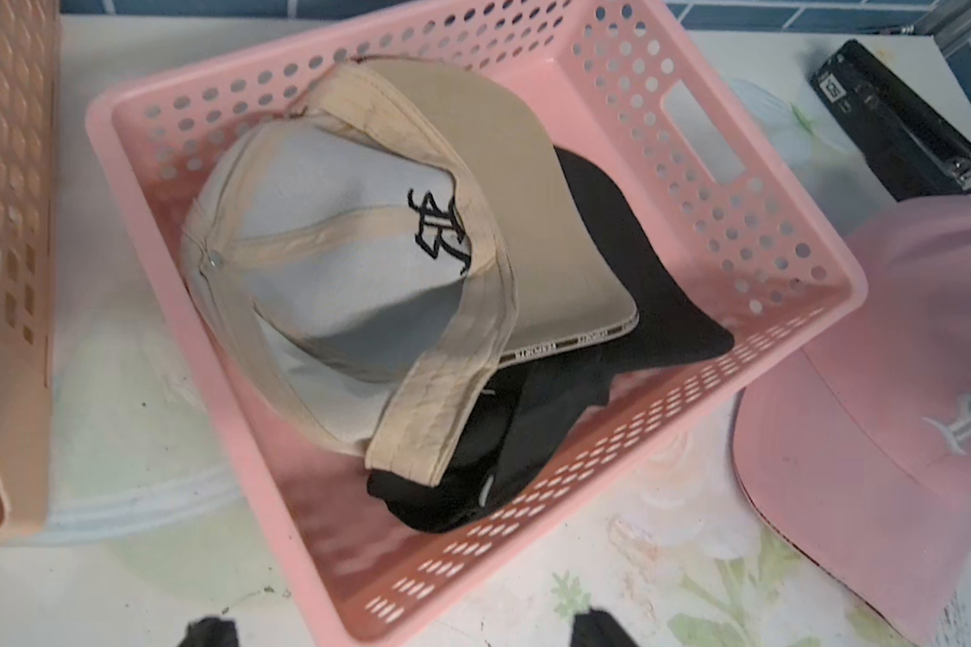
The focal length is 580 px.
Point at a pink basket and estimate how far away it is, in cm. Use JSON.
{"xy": [760, 187], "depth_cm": 35.0}
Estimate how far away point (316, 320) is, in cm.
26.2
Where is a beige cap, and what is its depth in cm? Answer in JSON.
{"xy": [357, 260], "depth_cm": 27.0}
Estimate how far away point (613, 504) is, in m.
0.33
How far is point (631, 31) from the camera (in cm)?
38.5
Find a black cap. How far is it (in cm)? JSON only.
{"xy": [626, 279], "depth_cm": 34.5}
